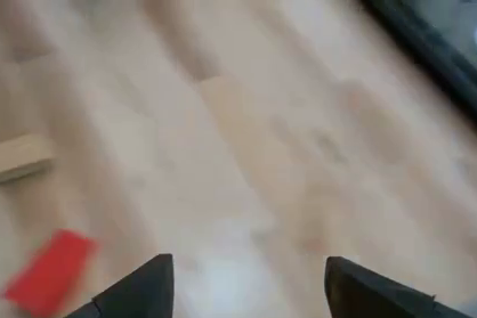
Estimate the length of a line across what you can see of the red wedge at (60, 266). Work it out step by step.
True size ≈ 6.5 cm
Endpoints: (20, 312), (88, 237)
Apparent size = √((88 - 20)² + (312 - 237)²) = 101 px
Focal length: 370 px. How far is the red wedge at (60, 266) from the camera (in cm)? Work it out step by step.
Distance from the camera = focal length · true size / apparent size = 370 · 6.5 / 101 = 23.8 cm
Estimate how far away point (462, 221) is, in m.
0.304
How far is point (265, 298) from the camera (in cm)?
26.1
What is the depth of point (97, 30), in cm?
34.9
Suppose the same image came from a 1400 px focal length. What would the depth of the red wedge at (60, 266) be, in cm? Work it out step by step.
Distance from the camera = focal length · true size / apparent size = 1400 · 6.5 / 101 = 90.1 cm
